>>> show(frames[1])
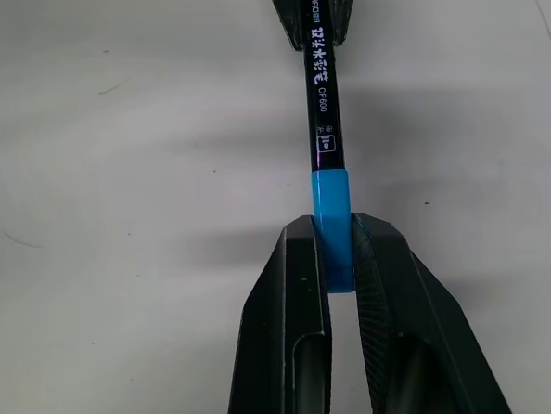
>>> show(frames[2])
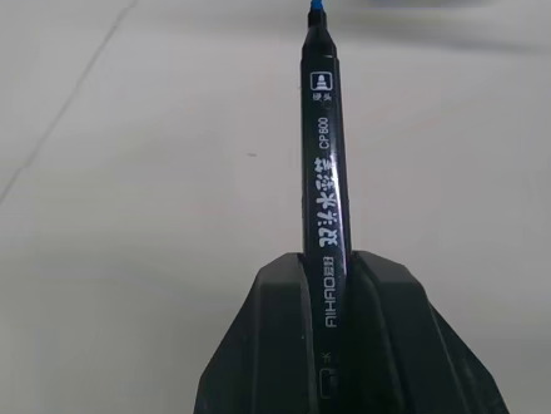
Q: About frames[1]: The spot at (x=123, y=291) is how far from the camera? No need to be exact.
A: 5 inches
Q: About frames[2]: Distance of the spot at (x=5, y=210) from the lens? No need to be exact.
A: 9 inches
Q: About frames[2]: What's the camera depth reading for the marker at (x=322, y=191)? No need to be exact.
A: 4 inches
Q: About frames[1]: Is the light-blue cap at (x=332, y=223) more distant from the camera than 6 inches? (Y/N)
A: N
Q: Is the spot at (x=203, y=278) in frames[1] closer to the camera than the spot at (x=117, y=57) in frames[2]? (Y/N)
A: Y
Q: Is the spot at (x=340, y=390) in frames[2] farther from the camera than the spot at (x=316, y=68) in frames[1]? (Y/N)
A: N
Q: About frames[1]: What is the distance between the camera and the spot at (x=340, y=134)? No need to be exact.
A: 4 inches
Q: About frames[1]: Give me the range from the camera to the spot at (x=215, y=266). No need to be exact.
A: 6 inches
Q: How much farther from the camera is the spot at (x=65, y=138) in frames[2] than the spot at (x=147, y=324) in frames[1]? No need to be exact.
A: 4 inches
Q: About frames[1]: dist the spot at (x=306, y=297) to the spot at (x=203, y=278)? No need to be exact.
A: 3 inches
